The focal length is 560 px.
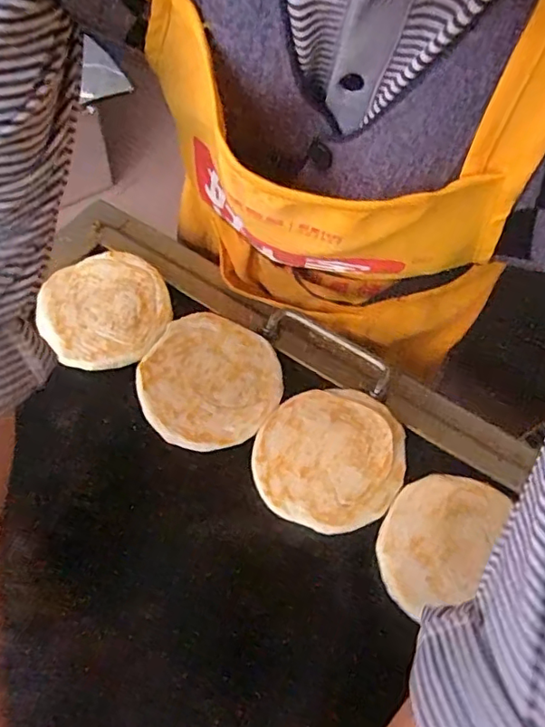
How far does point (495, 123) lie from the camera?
0.230m

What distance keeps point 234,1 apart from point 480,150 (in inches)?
4.81

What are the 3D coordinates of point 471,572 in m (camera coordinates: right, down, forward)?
(0.153, 0.161, 0.425)

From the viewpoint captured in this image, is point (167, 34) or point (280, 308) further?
point (280, 308)

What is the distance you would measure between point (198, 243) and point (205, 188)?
0.849 ft

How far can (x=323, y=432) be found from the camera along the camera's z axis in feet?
1.586

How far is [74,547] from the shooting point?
1.596 feet

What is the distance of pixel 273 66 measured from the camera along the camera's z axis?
258 millimetres

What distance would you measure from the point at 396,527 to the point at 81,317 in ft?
1.129

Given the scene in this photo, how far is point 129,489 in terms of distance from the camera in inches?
20.49

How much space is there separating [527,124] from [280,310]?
1.114 feet

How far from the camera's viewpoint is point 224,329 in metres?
0.539

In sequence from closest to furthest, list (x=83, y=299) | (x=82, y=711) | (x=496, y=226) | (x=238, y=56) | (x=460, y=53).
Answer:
(x=460, y=53), (x=238, y=56), (x=496, y=226), (x=82, y=711), (x=83, y=299)

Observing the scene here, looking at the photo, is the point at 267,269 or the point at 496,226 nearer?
the point at 496,226

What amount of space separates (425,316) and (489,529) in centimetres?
21.2

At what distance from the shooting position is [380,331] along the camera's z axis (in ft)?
1.881

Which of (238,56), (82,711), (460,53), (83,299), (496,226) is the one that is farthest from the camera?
(83,299)

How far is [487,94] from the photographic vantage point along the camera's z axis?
22.2 centimetres

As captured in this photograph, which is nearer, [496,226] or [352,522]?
[496,226]

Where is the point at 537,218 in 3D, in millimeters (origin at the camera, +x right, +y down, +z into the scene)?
(126, -69, 266)

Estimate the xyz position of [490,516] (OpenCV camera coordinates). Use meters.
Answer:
(0.179, 0.126, 0.455)

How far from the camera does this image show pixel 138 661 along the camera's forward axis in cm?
46.4

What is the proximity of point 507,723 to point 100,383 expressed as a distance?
419 mm
